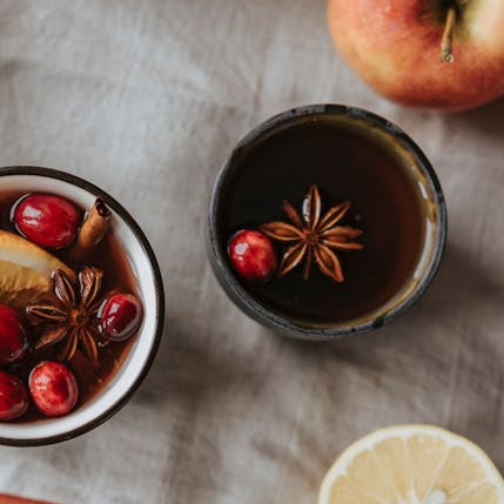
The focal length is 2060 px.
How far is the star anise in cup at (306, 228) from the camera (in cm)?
65.7
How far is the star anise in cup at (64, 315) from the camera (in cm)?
63.8
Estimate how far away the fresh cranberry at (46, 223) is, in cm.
63.6
